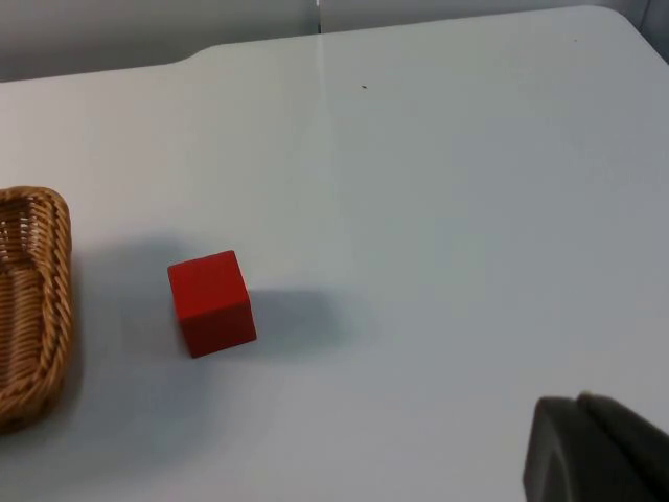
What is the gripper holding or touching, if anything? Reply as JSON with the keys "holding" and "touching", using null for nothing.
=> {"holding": null, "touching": null}
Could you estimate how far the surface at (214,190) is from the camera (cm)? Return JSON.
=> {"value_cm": 58.3}
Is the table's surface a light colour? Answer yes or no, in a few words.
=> Yes, it's light.
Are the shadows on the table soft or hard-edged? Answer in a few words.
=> Soft and blurry
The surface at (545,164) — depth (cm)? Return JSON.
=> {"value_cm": 58.8}
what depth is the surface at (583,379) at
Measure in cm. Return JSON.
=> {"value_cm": 44.0}
